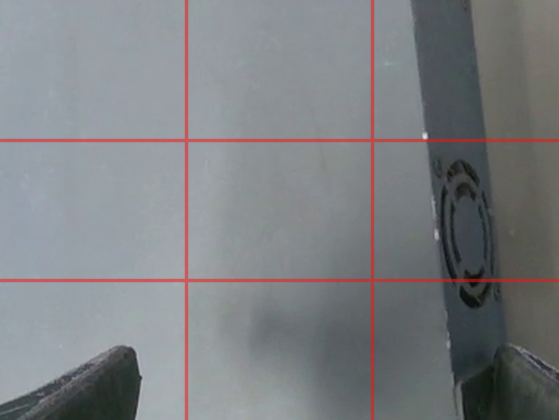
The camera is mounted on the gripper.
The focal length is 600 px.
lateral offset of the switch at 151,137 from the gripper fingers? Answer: 4.9 cm to the left
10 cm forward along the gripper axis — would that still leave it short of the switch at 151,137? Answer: Nope
